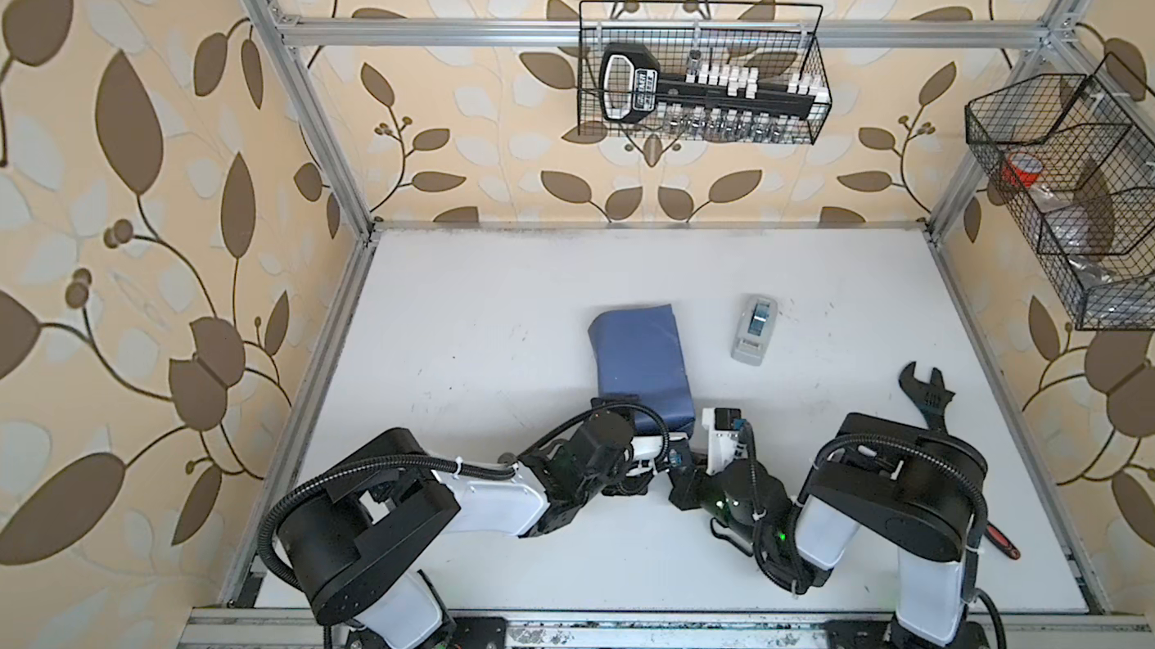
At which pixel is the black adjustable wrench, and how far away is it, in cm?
(931, 398), 96.7 cm
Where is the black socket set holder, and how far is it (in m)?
(633, 89), 0.859 m
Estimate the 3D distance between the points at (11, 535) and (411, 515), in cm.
41.0
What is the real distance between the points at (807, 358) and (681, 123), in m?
0.451
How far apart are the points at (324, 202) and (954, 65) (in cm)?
113.9
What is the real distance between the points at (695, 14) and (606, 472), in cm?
68.3
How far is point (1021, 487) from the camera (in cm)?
90.3
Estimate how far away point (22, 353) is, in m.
0.565
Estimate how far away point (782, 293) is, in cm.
110.9
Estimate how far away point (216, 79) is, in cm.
83.2
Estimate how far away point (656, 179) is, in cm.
117.9
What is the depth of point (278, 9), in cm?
92.1
